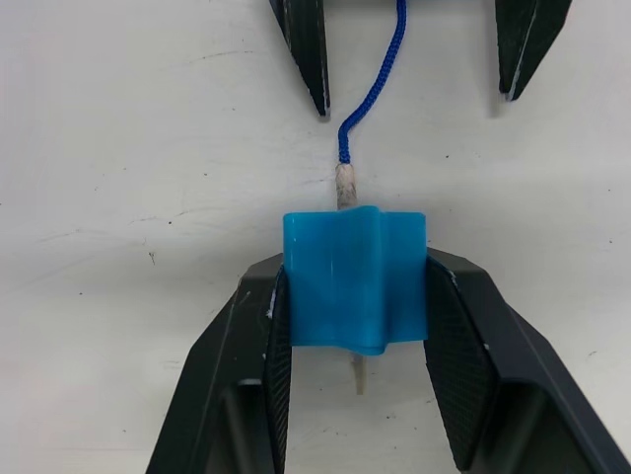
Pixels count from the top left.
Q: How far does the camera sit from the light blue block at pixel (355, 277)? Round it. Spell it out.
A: Eight centimetres.
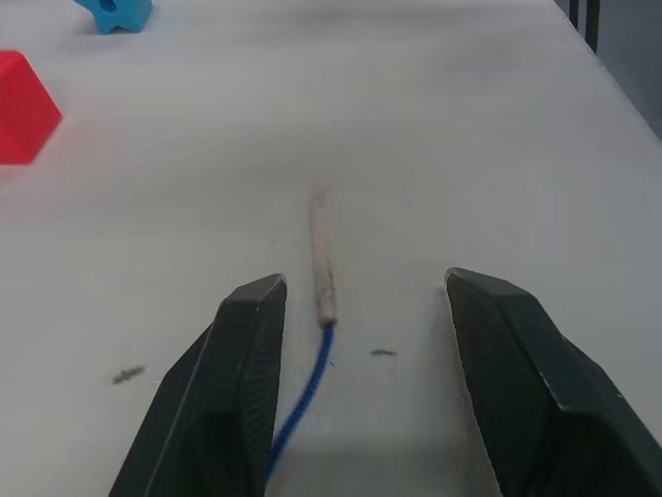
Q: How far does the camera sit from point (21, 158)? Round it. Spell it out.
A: Fifteen centimetres.
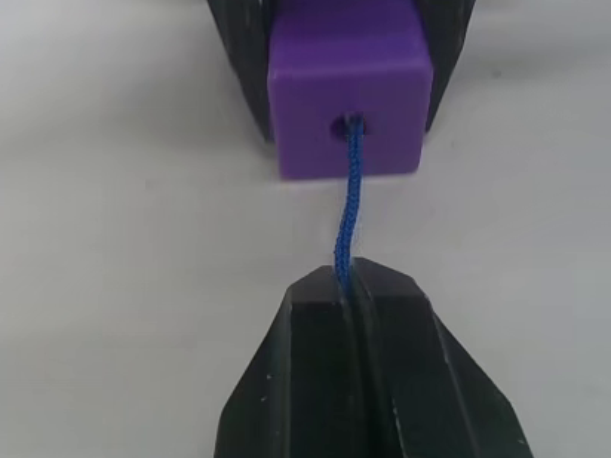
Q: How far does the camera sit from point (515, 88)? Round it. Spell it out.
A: Thirteen centimetres.
